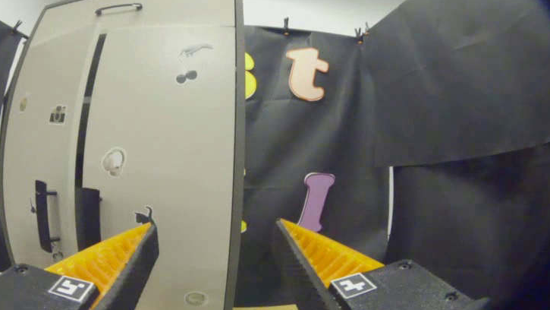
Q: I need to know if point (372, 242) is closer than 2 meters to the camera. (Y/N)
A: Y
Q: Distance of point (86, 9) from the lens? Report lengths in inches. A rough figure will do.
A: 15
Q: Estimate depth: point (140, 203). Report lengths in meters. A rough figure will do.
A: 0.33
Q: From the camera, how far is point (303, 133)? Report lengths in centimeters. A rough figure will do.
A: 98
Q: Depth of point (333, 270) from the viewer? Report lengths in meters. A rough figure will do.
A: 0.10
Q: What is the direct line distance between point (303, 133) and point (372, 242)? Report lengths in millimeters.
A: 642
